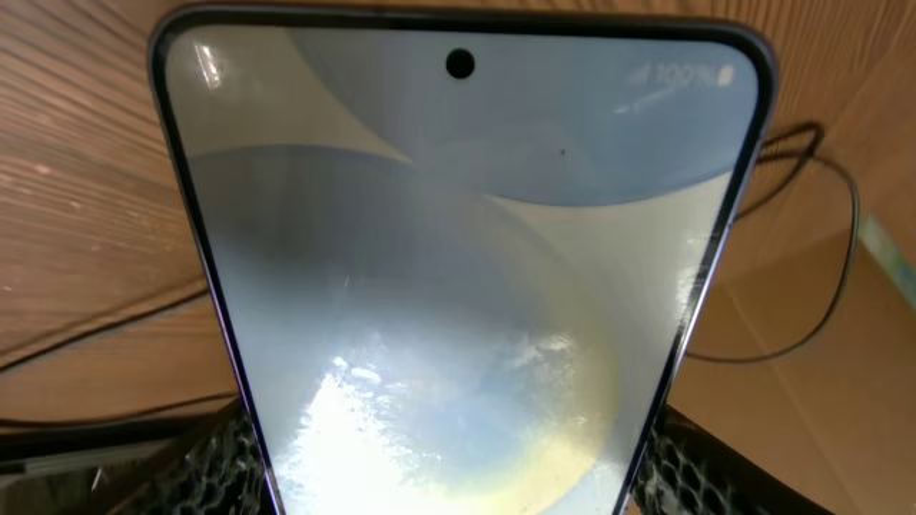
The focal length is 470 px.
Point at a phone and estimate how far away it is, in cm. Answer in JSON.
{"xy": [463, 172], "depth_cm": 6.3}
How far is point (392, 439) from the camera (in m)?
0.089
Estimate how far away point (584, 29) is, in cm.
5.5
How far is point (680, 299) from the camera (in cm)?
7.1
